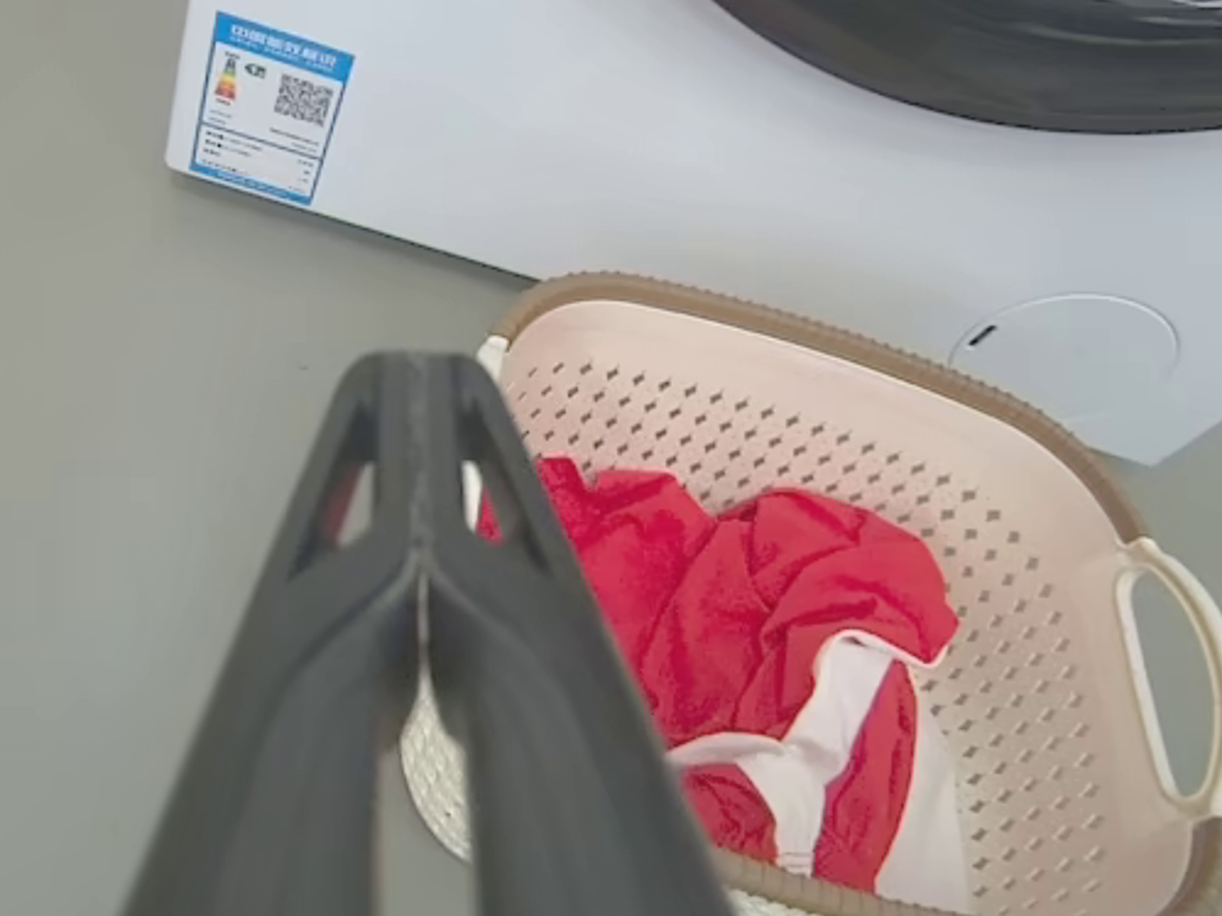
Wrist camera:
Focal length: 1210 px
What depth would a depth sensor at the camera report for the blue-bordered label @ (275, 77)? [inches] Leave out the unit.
25
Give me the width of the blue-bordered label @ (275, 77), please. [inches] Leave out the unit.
3
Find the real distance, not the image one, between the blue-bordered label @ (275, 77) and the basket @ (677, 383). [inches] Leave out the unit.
10
